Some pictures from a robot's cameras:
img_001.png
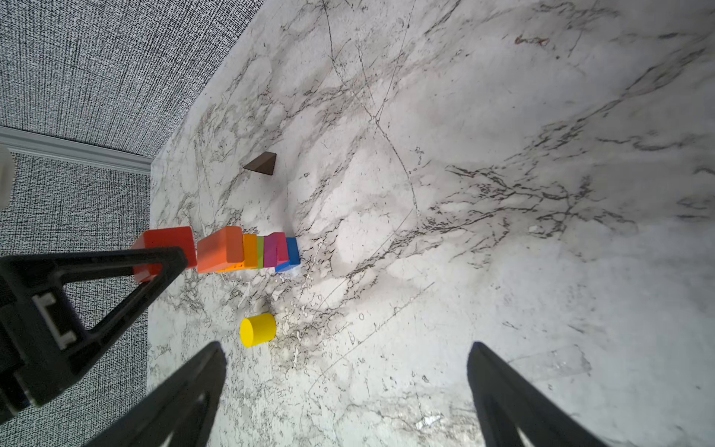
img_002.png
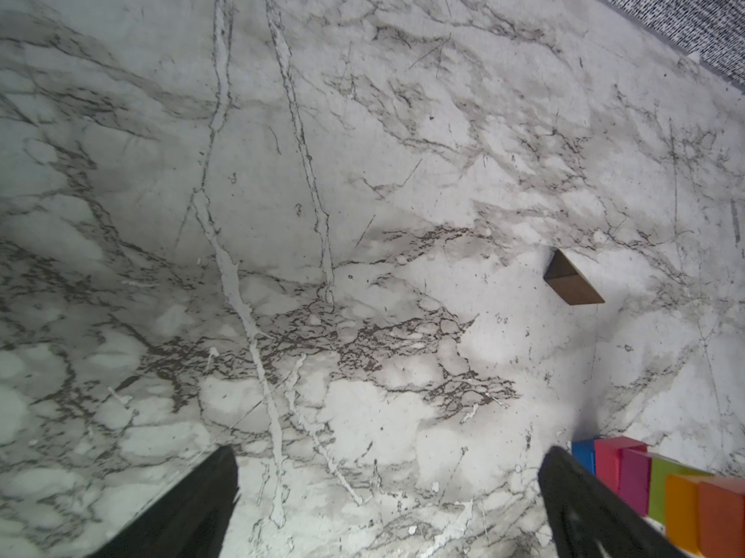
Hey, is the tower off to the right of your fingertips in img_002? Yes
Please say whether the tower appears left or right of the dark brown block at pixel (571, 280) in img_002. Right
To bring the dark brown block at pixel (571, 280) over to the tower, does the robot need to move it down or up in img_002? Down
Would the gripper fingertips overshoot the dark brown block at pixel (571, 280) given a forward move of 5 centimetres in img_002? No
